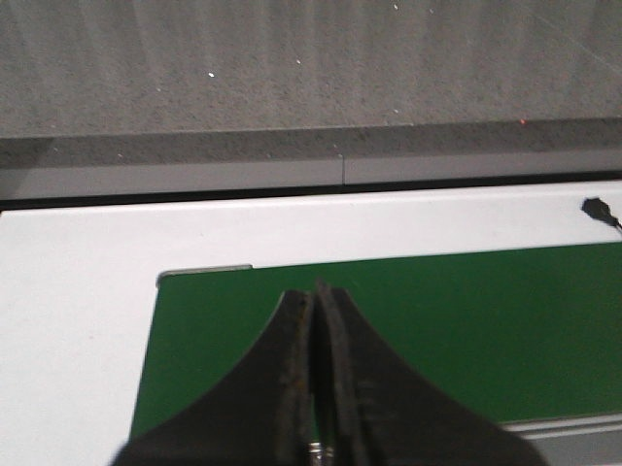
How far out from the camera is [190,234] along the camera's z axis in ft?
1.771

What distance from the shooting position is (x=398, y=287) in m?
0.384

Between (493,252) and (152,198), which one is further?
(152,198)

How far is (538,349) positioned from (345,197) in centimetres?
30.0

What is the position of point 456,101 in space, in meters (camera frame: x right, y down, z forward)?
(0.168, -0.128, 0.557)

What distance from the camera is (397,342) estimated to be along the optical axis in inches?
13.55

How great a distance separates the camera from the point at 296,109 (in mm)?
553

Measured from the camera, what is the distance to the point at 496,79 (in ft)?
1.781

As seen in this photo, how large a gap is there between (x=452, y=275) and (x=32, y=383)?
35.7 cm

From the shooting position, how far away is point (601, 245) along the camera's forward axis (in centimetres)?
41.7

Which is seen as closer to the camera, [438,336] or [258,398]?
[258,398]

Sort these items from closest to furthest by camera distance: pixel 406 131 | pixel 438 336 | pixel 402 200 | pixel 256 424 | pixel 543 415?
pixel 256 424 → pixel 543 415 → pixel 438 336 → pixel 406 131 → pixel 402 200

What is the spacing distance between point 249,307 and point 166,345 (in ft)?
0.215

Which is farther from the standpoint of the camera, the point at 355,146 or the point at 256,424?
the point at 355,146

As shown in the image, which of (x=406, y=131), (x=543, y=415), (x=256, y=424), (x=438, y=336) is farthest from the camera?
(x=406, y=131)

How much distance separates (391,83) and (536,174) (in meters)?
0.226

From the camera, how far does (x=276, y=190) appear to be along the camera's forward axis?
1.951ft

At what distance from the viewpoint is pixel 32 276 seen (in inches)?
19.32

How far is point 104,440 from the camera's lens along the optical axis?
360 mm

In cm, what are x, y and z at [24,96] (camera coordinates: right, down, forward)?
(-31.7, -12.7, 53.1)

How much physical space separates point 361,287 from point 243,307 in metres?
0.095

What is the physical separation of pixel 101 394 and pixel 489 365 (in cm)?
30.0

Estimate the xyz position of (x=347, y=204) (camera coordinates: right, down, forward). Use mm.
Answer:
(43, -9, 578)
